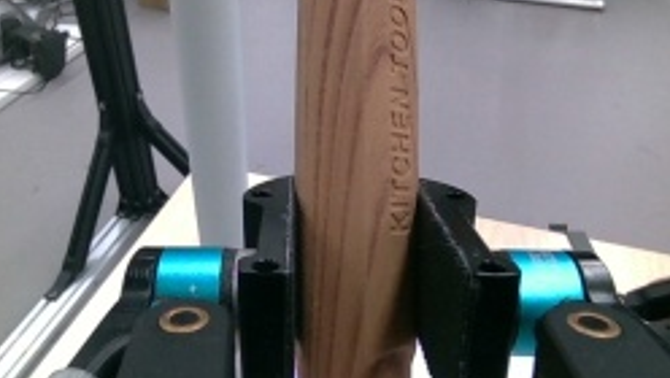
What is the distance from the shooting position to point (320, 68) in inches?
3.69

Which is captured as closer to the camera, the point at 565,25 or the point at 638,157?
the point at 638,157

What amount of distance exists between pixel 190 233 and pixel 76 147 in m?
1.395

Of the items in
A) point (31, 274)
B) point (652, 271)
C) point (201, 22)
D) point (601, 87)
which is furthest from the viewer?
point (601, 87)

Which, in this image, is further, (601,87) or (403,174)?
(601,87)

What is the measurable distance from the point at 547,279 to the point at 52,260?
155.8cm

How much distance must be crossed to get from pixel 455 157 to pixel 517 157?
19.6 cm

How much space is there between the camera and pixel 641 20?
2818 mm

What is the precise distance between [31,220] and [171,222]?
112.5 cm

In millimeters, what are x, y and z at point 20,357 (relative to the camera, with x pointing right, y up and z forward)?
(-675, -362, 1204)

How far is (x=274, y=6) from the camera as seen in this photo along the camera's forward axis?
277.9 cm

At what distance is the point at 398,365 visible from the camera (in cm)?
9.4

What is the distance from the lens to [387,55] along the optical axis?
0.094 m

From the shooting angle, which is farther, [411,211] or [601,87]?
[601,87]

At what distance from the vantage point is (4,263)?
56.04 inches

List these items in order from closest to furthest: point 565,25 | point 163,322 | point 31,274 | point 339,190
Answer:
point 163,322
point 339,190
point 31,274
point 565,25

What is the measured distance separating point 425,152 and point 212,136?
172.0 cm

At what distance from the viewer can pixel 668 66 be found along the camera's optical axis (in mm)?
2433

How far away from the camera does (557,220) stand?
1.649m

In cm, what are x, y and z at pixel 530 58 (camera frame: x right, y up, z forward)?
(79.1, 53.2, 244.7)

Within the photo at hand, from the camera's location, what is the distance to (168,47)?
2.422 metres

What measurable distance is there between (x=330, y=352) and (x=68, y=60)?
2.496 meters

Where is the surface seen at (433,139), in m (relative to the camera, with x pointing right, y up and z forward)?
(0.316, 0.161, 1.936)
